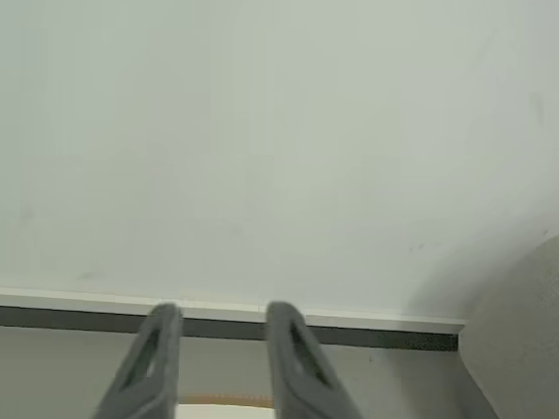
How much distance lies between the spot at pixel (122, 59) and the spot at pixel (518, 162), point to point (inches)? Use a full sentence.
In the real scene, the spot at pixel (122, 59) and the spot at pixel (518, 162) are separated by 21.5 in, point to point.
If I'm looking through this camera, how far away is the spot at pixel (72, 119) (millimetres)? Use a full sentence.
The camera sees the spot at pixel (72, 119) at a depth of 559 mm.
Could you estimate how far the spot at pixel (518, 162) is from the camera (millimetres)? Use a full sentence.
Measured from the camera, the spot at pixel (518, 162) is 732 mm away.
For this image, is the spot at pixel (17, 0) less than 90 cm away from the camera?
Yes
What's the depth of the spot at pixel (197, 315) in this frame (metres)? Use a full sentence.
The spot at pixel (197, 315) is at a depth of 0.726 m.
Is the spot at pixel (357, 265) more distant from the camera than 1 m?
No
